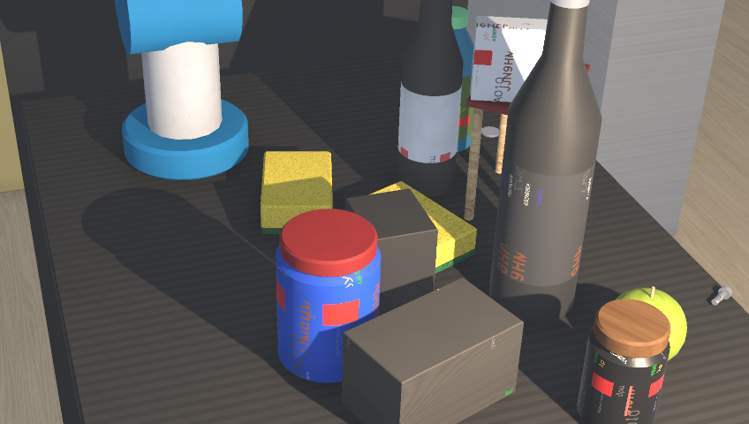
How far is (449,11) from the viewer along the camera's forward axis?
1.07m

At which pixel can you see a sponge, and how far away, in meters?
[293,186], 1.109 meters

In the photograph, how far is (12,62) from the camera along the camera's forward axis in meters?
1.36

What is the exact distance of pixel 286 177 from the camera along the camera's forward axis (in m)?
1.12

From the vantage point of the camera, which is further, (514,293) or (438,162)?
(438,162)

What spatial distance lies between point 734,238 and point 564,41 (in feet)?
5.40

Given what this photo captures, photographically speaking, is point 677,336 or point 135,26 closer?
point 677,336

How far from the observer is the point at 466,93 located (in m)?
1.20

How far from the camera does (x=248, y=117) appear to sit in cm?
129.2

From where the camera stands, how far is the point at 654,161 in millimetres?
2261

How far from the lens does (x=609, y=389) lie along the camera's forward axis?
848 mm

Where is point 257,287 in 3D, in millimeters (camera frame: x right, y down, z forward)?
(-106, 68, 1026)

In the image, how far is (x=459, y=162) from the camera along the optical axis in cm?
122.1

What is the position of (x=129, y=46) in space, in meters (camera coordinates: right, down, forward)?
(-0.239, -0.161, 1.108)

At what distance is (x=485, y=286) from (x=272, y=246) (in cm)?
20.6

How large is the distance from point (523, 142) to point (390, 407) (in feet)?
0.78

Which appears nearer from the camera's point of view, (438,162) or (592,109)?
(592,109)

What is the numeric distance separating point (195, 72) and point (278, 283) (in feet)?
1.10
